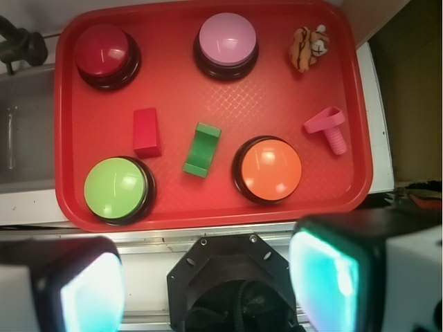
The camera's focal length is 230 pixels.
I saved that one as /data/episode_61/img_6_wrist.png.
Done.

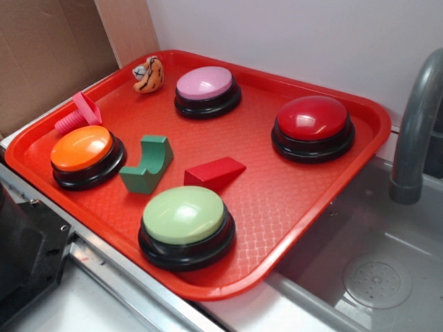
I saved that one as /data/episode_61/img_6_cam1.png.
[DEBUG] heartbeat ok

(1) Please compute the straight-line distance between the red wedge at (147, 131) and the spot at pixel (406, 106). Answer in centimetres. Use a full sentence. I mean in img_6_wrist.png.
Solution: The red wedge at (147, 131) and the spot at pixel (406, 106) sit about 35.0 cm from each other.
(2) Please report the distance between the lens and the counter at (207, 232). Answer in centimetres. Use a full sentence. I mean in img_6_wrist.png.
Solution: From the lens, the counter at (207, 232) is about 29.6 cm away.
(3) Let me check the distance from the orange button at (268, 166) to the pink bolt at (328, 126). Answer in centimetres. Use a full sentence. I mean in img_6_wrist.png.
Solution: Measured in 3D, the distance from the orange button at (268, 166) to the pink bolt at (328, 126) is 9.4 cm.
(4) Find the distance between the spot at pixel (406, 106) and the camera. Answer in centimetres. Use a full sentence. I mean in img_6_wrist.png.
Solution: The range from the camera to the spot at pixel (406, 106) is 28.7 cm.
